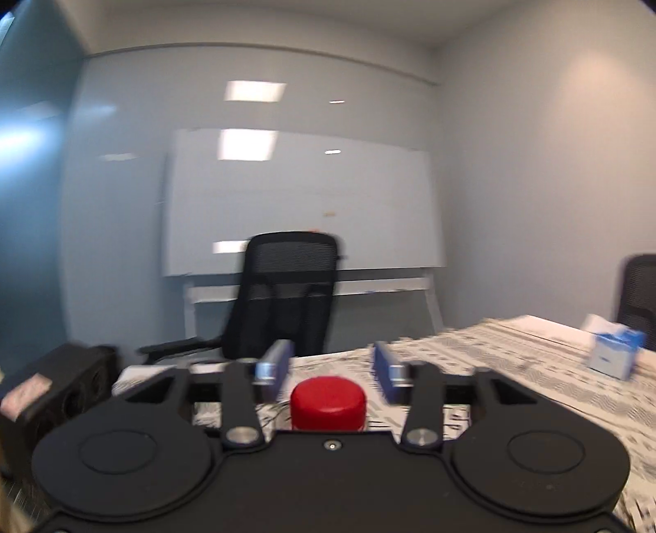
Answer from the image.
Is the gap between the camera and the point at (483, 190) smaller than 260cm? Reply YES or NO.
YES.

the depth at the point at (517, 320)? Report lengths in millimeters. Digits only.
811

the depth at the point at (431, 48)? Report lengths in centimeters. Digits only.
221.3

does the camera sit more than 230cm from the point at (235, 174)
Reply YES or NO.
NO.

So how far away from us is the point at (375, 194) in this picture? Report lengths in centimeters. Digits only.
196.7

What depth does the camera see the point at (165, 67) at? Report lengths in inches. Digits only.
60.3

